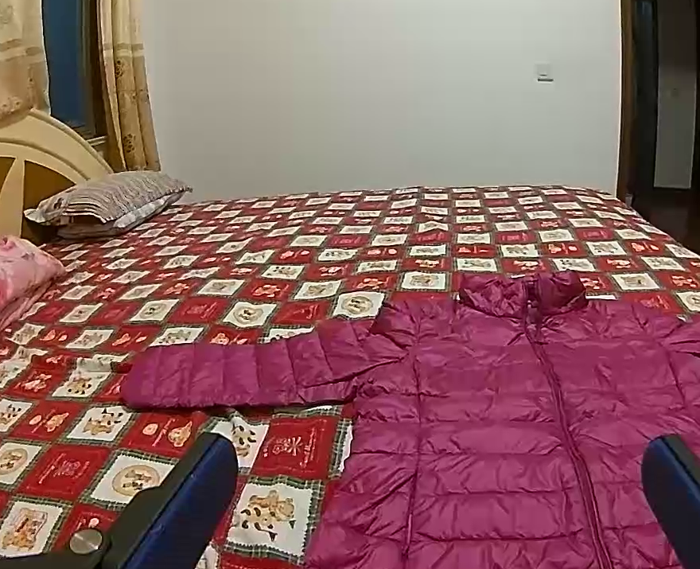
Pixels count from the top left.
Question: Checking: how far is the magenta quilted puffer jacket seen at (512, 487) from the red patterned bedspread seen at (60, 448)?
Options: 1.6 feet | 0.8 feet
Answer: 1.6 feet

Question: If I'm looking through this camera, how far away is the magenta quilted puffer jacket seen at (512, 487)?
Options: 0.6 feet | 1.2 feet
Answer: 1.2 feet

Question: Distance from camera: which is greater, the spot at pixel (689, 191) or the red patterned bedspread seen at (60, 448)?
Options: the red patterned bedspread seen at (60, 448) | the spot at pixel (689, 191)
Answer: the spot at pixel (689, 191)

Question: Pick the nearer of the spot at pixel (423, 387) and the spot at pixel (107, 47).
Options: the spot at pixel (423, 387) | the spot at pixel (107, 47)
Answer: the spot at pixel (423, 387)

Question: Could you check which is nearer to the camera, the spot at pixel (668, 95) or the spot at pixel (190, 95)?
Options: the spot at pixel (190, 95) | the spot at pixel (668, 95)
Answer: the spot at pixel (190, 95)

